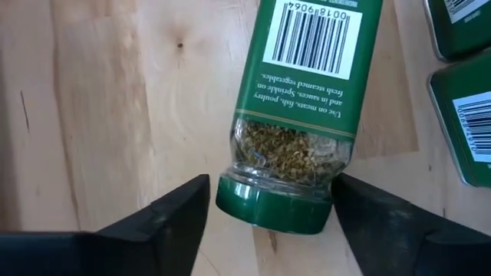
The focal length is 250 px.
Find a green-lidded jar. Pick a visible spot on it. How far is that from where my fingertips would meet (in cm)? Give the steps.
Where the fingertips would meet: pixel (270, 183), depth ≈ 11.0 cm
Green-lidded jar: pixel (298, 115), depth ≈ 8.2 cm
Ahead = object depth - fingertip depth = 8.2 - 11.0 = -2.8 cm
Right of the fingertips ≈ 0.7 cm
Down from the fingertips ≈ -2.7 cm
Total distance = sqrt(ahead^2 + right^2 + down^2) = sqrt((-2.8)^2 + 0.7^2 + (-2.7)^2) = 4.0 cm
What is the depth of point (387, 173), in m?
0.123
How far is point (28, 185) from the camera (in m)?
0.129
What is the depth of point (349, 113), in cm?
8.3
